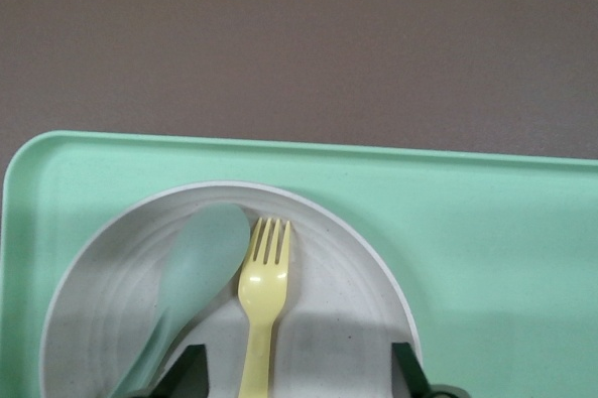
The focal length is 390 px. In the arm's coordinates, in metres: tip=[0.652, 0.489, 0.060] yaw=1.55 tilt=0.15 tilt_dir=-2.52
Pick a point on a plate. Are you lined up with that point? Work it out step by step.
Plate: at (346, 312)
Going straight down, the gripper lands at: (313, 320)
Gap right in the image ≈ 0.018 m
Gap up in the image ≈ 0.005 m
Image right, in the arm's axes = (cos(yaw), sin(yaw)) = (cos(1.55), sin(1.55)) = (0.021, 1.000)
Image up, in the arm's axes = (-sin(yaw), cos(yaw)) = (-1.000, 0.021)
Move = gap right × image right + gap up × image up = 0.018 × (0.021, 1.000) + 0.005 × (-1.000, 0.021) = (-0.005, 0.018) m
New position = tip + move = (0.652, 0.489) + (-0.005, 0.018) = (0.647, 0.507) m
Length of the move = √((-0.005)² + 0.018²) = 0.019 m
Lined up (within 0.02 m)? 0.019 < 0.02, so yes
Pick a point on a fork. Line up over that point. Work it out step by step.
Fork: at (265, 267)
Going straight down, the gripper lands at: (313, 320)
Gap right in the image ≈ -0.024 m
Gap up in the image ≈ 0.033 m
Image right, in the arm's axes = (cos(yaw), sin(yaw)) = (cos(1.55), sin(1.55)) = (0.021, 1.000)
Image up, in the arm's axes = (-sin(yaw), cos(yaw)) = (-1.000, 0.021)
Move = gap right × image right + gap up × image up = -0.024 × (0.021, 1.000) + 0.033 × (-1.000, 0.021) = (-0.034, -0.023) m
New position = tip + move = (0.652, 0.489) + (-0.034, -0.023) = (0.618, 0.466) m
Length of the move = √((-0.034)² + (-0.023)²) = 0.041 m
Lined up before moving (within 0.02 m)? 0.041 ≥ 0.02, so no
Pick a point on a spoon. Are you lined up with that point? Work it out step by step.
Spoon: at (207, 252)
Going straight down, the gripper lands at: (313, 320)
Gap right in the image ≈ -0.050 m
Gap up in the image ≈ 0.042 m
Image right, in the arm's axes = (cos(yaw), sin(yaw)) = (cos(1.55), sin(1.55)) = (0.021, 1.000)
Image up, in the arm's axes = (-sin(yaw), cos(yaw)) = (-1.000, 0.021)
Move = gap right × image right + gap up × image up = -0.050 × (0.021, 1.000) + 0.042 × (-1.000, 0.021) = (-0.043, -0.049) m
New position = tip + move = (0.652, 0.489) + (-0.043, -0.049) = (0.609, 0.440) m
Length of the move = √((-0.043)² + (-0.049)²) = 0.065 m
Lined up (within 0.02 m)? 0.065 ≥ 0.02, so no
